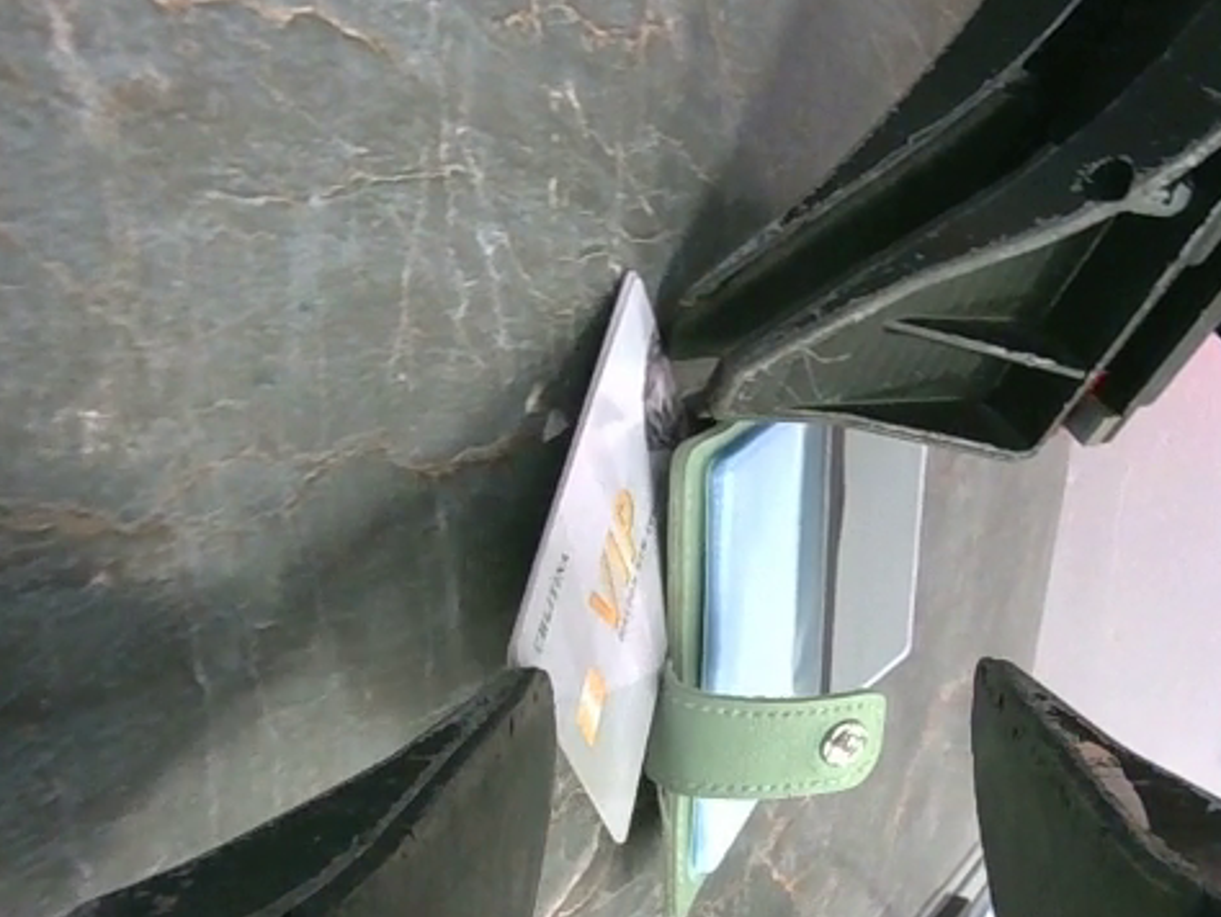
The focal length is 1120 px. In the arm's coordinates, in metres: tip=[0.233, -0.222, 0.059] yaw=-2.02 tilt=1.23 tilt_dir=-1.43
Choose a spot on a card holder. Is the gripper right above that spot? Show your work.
Card holder: pixel (735, 745)
Spot straight below the gripper: (442, 629)
Gap right in the image ≈ 0.044 m
Gap up in the image ≈ -0.036 m
Image right, in the arm's axes = (cos(yaw), sin(yaw)) = (cos(-2.02), sin(-2.02)) = (-0.434, -0.901)
Image up, in the arm's axes = (-sin(yaw), cos(yaw)) = (0.901, -0.434)
Move = gap right · image right + gap up · image up = 0.044 · (-0.434, -0.901) + (-0.036) · (0.901, -0.434) = (-0.052, -0.024) m
Goal = tip + move = (0.233, -0.222) + (-0.052, -0.024) = (0.181, -0.246) m
Length of the move = √((-0.052)² + (-0.024)²) = 0.057 m
Lined up (within 0.02 m)? 0.057 ≥ 0.02, so no
